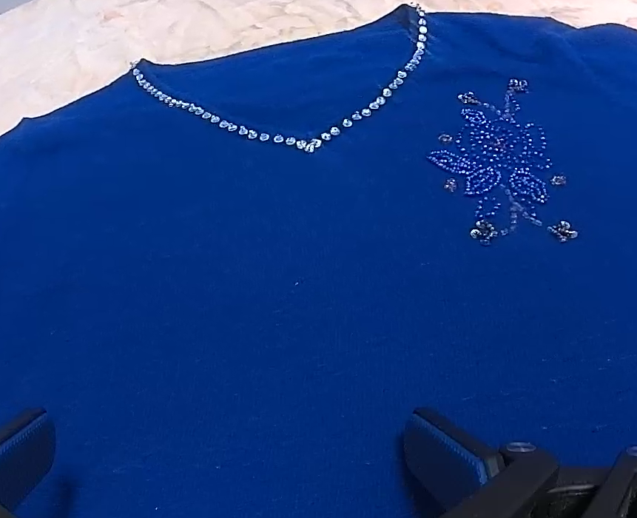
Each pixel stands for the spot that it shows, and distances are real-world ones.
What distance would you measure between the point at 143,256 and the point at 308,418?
0.361ft

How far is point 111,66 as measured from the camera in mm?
373

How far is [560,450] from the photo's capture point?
6.01 inches

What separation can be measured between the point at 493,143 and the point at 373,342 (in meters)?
0.125

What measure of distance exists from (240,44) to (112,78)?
0.094m

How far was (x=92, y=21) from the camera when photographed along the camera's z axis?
45.9 centimetres

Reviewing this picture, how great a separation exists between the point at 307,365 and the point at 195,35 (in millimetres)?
292

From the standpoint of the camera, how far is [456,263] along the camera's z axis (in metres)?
0.211

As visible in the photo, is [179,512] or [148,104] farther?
[148,104]

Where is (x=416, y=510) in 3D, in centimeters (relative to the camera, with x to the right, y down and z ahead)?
(3.0, 7.2, 14.8)

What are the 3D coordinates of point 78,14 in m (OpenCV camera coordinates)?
(-0.232, -0.250, 0.483)

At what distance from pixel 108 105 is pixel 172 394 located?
22.4 cm

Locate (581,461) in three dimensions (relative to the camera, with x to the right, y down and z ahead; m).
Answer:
(0.083, 0.060, 0.148)

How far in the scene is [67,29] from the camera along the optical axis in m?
0.458

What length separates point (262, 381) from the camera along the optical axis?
18.6 cm

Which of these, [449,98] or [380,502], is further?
[449,98]

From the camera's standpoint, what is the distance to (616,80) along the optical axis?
10.81 inches

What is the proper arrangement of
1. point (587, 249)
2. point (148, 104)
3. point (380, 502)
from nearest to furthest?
point (380, 502) < point (587, 249) < point (148, 104)

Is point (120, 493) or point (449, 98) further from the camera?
point (449, 98)

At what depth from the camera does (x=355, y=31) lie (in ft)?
1.132

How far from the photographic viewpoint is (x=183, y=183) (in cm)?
26.6

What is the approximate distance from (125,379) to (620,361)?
17.8 centimetres

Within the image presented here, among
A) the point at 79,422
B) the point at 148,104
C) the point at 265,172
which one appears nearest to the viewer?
the point at 79,422
